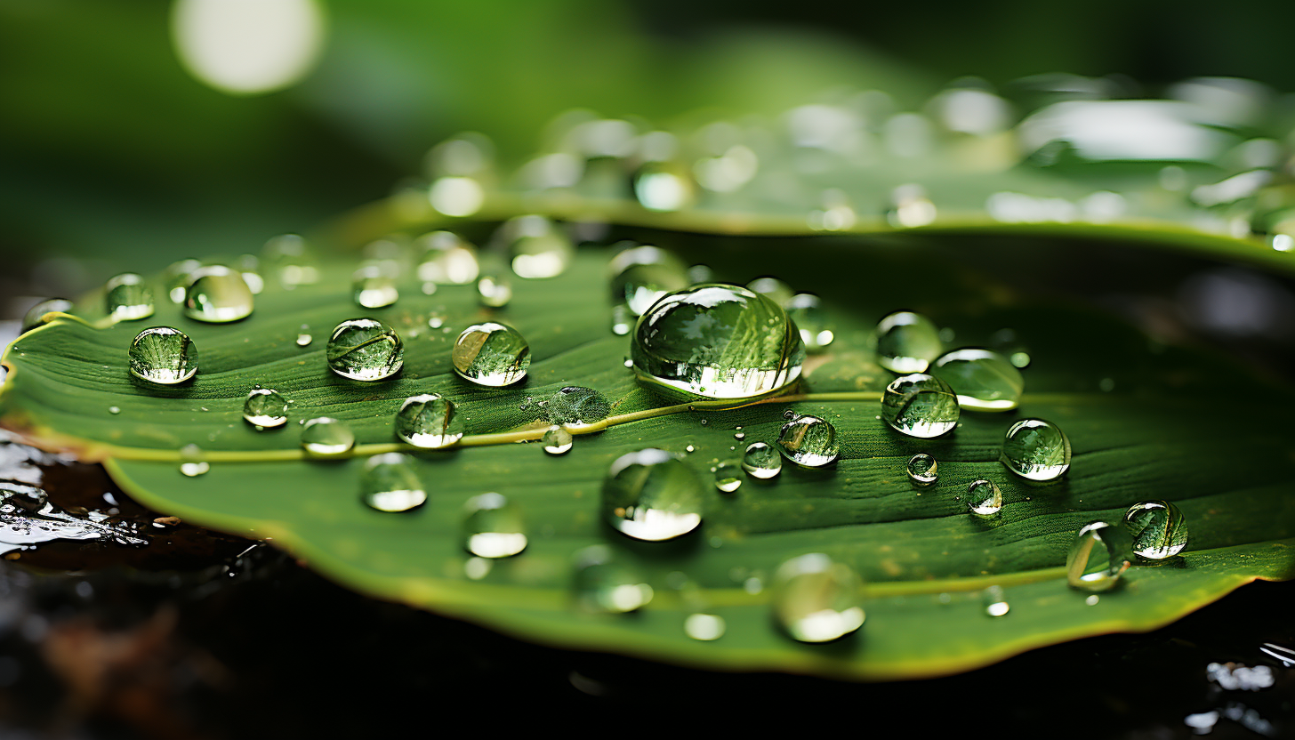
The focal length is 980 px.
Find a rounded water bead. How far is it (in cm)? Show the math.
Pixel: (716, 345)
Edge pixels: (632, 342), (803, 348)
Span in the image = √((803 − 632)² + (348 − 342)²) = 171 px
Physical span ≈ 1.1 cm
Distance from the camera = focal length × physical span / span in the image = 980 × 1.1 / 171 = 6.3 cm
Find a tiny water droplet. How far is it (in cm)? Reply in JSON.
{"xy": [652, 495], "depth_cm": 5.1}
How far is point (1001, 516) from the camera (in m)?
0.056
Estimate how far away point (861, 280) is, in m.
0.080
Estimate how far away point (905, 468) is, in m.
0.058
